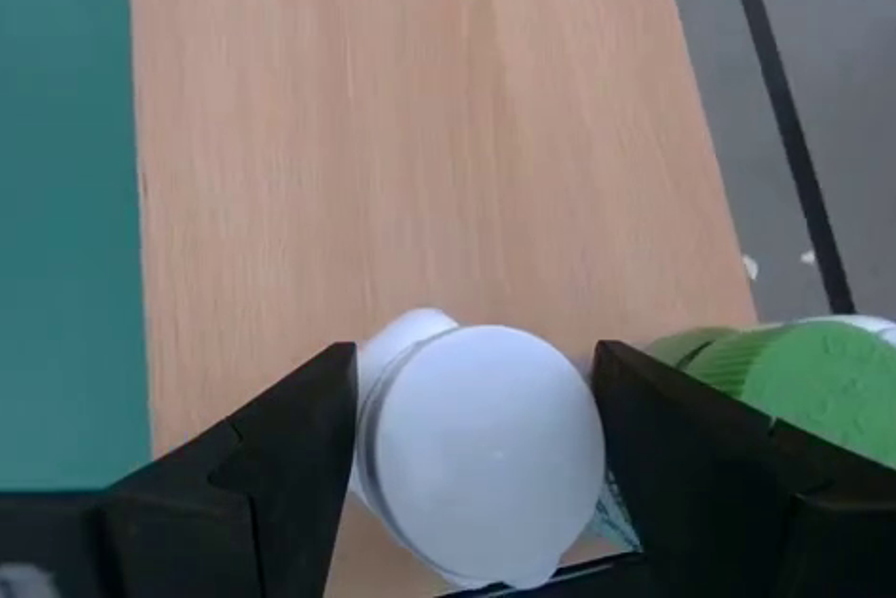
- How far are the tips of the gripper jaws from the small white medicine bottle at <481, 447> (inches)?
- 0.7 inches
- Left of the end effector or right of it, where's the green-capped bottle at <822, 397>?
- right
